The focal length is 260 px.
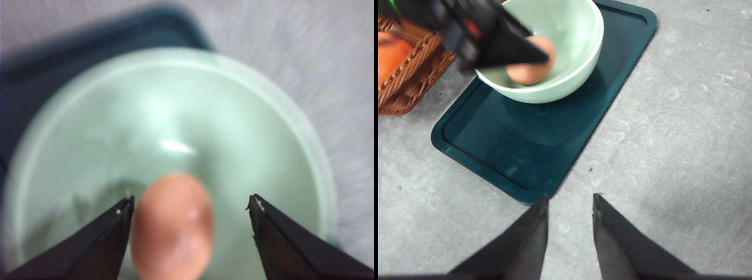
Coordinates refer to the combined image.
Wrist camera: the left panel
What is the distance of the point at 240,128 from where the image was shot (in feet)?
0.522

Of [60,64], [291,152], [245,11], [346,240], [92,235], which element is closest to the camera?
[92,235]

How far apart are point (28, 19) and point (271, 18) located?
0.198 meters

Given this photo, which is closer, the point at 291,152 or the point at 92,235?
the point at 92,235

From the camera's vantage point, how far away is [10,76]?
0.550 ft

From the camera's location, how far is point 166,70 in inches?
5.37

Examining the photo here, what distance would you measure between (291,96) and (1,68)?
0.214 metres

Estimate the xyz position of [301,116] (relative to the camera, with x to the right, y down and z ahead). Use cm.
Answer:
(9.0, -1.9, 22.5)

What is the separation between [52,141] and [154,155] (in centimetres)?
6.8

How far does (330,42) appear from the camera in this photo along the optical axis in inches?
10.04

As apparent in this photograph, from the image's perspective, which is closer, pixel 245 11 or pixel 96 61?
pixel 96 61

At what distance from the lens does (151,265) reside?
0.107 metres

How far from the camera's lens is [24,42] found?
0.184 metres

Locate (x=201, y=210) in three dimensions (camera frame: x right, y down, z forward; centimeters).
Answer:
(0.3, 3.1, 11.6)

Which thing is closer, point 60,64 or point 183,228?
point 183,228

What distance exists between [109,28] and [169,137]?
94 mm

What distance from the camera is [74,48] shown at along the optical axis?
0.605 ft

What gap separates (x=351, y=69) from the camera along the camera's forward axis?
0.828 ft

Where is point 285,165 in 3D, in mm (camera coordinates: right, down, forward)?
(51, 15, 148)

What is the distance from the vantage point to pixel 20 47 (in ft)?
0.600

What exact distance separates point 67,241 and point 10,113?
11.9 cm

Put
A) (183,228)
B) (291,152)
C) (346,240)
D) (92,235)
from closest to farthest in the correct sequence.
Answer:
(92,235) → (183,228) → (291,152) → (346,240)

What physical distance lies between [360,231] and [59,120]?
0.735 feet
